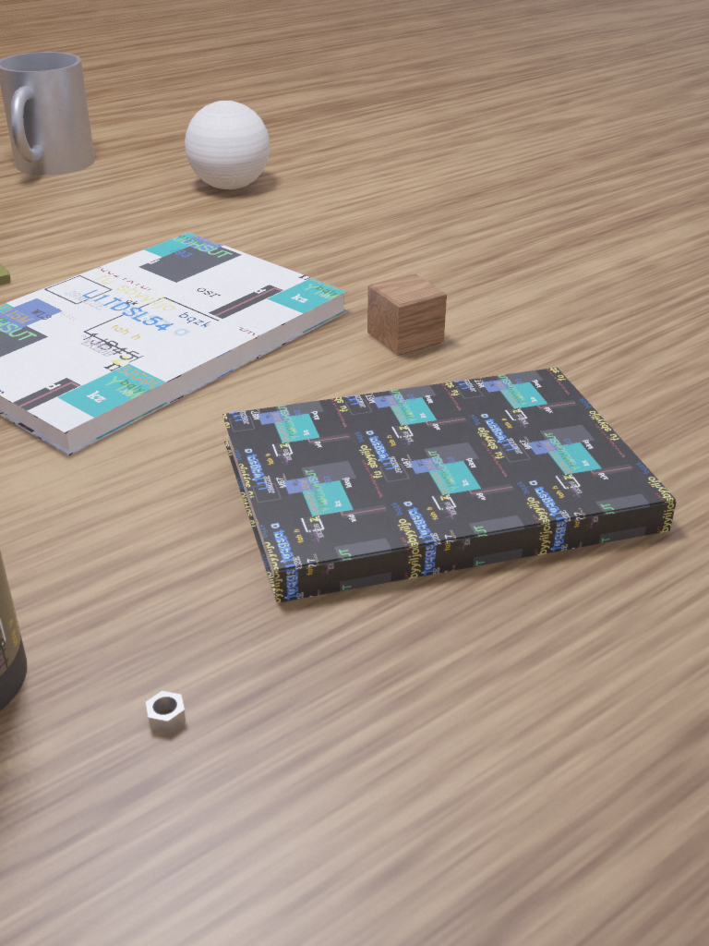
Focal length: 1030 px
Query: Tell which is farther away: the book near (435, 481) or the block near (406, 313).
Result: The block.
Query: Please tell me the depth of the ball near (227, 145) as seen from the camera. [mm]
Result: Roughly 783 millimetres.
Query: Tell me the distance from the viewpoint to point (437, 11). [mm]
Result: Roughly 1397 millimetres.
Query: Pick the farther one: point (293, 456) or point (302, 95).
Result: Point (302, 95).
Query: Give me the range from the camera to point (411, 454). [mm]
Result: Roughly 488 millimetres.
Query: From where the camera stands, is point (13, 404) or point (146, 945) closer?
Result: Point (146, 945).
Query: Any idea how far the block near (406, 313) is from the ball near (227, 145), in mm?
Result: Roughly 279 millimetres.
